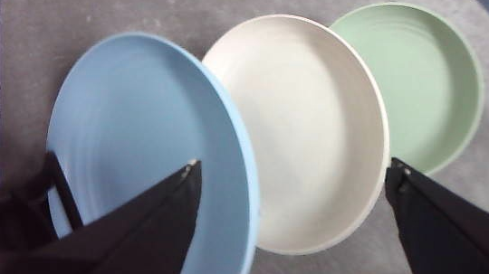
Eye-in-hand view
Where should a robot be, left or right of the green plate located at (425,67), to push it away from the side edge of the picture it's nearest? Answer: right
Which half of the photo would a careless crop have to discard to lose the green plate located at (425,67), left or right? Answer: right
